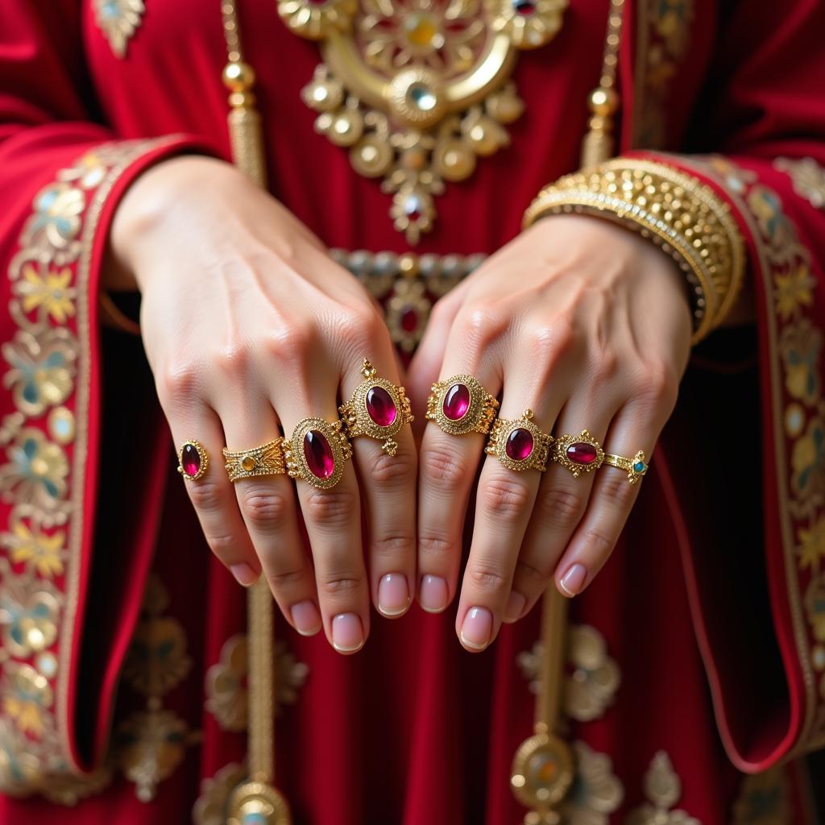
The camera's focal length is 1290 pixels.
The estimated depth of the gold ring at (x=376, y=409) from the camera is 40.6 centimetres.
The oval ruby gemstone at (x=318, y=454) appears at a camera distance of 40.1 centimetres.
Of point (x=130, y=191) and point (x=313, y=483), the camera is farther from point (x=130, y=191).
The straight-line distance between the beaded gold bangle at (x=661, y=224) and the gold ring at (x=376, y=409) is 12.9 centimetres.
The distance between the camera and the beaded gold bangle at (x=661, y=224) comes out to 45.4 centimetres.
